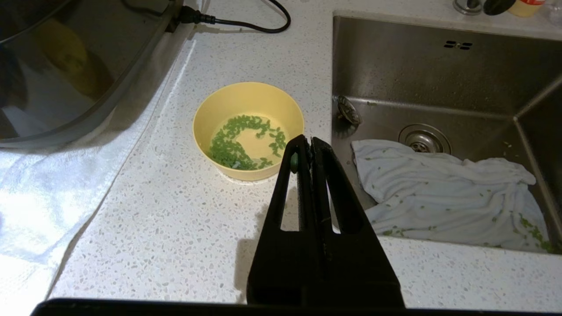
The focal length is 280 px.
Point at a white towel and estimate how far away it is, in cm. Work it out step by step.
Location: (451, 200)
Opposite edges: (362, 185), (537, 204)
Size in the image = sqrt((537 - 362)**2 + (204 - 185)**2) = 176 px
Real size ~ 32.6 cm
Depth = focal length * real size / size in the image = 280 * 32.6 / 176 = 51.9 cm
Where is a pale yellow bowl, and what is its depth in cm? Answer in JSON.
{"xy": [244, 98], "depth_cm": 31.7}
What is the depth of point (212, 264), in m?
0.26
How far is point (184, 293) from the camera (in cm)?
24.8
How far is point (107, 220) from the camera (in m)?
0.28
